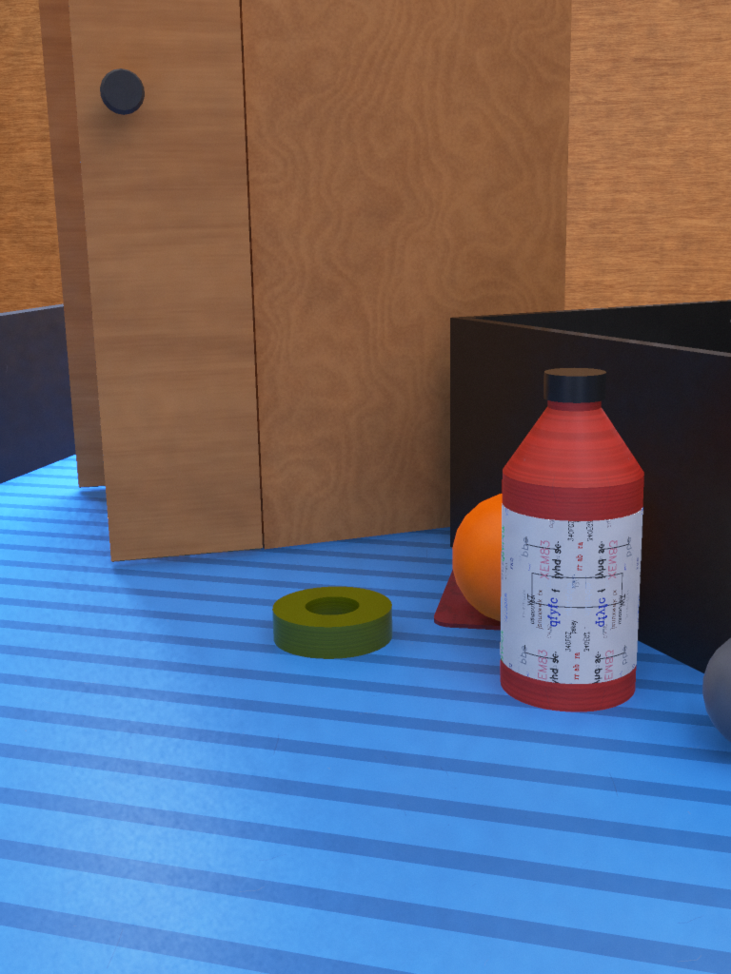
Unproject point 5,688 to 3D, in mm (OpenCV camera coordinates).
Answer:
(-192, 107, 592)

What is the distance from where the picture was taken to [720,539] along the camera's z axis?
570mm

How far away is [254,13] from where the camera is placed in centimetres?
73.9

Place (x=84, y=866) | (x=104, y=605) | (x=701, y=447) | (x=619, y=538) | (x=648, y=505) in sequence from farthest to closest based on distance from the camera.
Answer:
(x=104, y=605)
(x=648, y=505)
(x=701, y=447)
(x=619, y=538)
(x=84, y=866)

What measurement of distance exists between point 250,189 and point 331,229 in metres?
0.064

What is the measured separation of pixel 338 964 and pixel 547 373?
293mm

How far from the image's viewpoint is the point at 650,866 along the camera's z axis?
0.419 meters

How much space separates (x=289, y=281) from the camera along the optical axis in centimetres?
78.6

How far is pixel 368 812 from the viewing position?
1.513 feet

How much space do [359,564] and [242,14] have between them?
0.380m

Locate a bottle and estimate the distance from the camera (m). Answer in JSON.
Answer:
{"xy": [571, 554], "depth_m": 0.531}

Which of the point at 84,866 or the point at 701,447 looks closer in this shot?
the point at 84,866

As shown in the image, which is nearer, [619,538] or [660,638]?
[619,538]

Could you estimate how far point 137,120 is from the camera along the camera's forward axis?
0.729 metres

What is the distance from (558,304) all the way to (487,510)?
28.0cm

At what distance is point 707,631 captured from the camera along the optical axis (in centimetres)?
58.7

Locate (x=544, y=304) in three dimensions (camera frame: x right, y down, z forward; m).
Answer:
(0.139, -0.141, 0.859)

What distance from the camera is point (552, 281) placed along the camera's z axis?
0.857m
